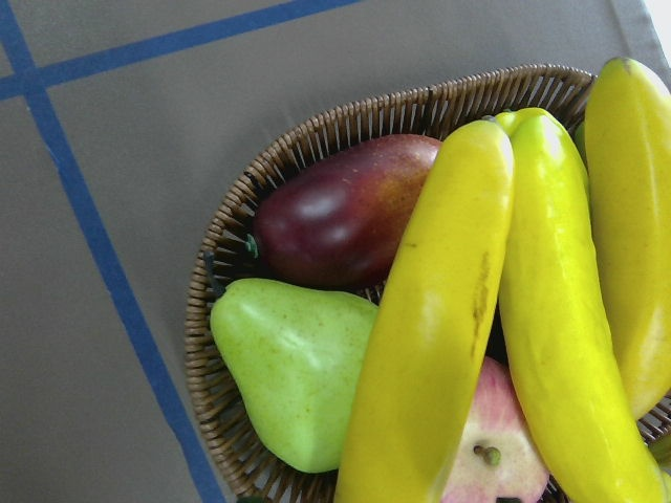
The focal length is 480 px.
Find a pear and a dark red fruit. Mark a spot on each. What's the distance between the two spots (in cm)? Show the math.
Pear: at (294, 377), depth ~ 18.7 cm
Dark red fruit: at (336, 210), depth ~ 20.3 cm
Difference across the image ~ 6.8 cm
Depth difference = 20.3 - 18.7 = 1.6 cm
Distance = sqrt(difference across the image**2 + depth difference**2) = sqrt(6.8**2 + 1.6**2) = 7.0 cm
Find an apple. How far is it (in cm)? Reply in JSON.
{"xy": [494, 456], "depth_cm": 19.9}
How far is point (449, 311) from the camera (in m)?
0.162
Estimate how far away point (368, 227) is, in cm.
20.4
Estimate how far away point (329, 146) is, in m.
0.241
